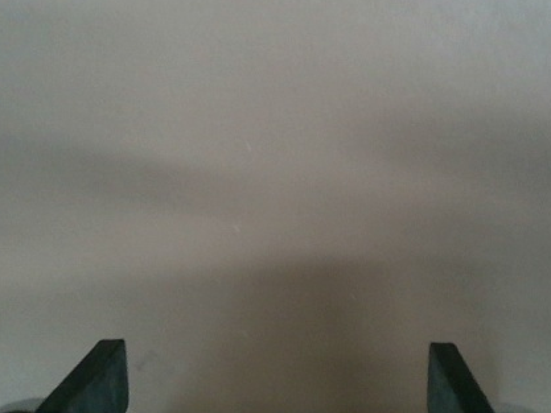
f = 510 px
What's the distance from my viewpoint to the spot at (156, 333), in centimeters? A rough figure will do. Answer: approximately 37cm
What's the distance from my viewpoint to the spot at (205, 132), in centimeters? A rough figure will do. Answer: approximately 32cm
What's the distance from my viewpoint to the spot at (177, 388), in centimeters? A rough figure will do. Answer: approximately 39cm
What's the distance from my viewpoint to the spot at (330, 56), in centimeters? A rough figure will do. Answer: approximately 30cm
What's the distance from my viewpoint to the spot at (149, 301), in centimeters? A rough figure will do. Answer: approximately 37cm
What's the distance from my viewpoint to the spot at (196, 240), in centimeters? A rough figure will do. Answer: approximately 35cm
